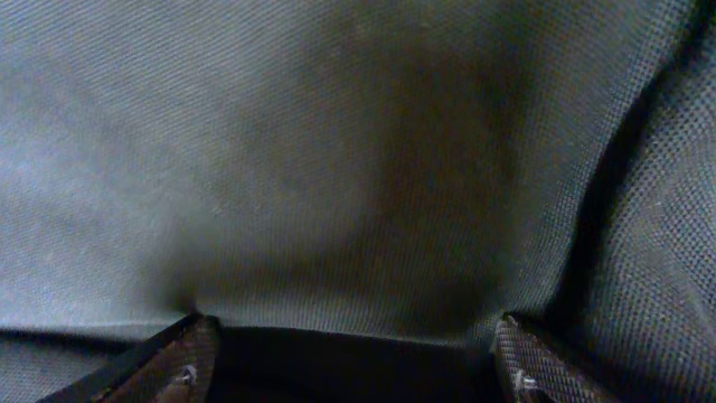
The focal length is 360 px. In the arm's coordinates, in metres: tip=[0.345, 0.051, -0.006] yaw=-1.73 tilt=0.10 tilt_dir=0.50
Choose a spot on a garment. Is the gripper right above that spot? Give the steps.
Garment: pixel (386, 169)
Where the gripper would land: (354, 324)
Error right in the image: about 0.007 m
Error up in the image: about 0.043 m
Image right, in the arm's axes = (cos(yaw), sin(yaw)) = (cos(-1.73), sin(-1.73)) = (-0.159, -0.987)
Image up, in the arm's axes = (-sin(yaw), cos(yaw)) = (0.987, -0.159)
Move = error right * image right + error up * image up = 0.007 * (-0.159, -0.987) + 0.043 * (0.987, -0.159) = (0.041, -0.014) m
Goal = tip + move = (0.345, 0.051) + (0.041, -0.014) = (0.386, 0.037) m
Distance to move = sqrt(0.041^2 + (-0.014)^2) = 0.043 m
Lined up (within 0.02 m)? 0.043 >= 0.02, so no
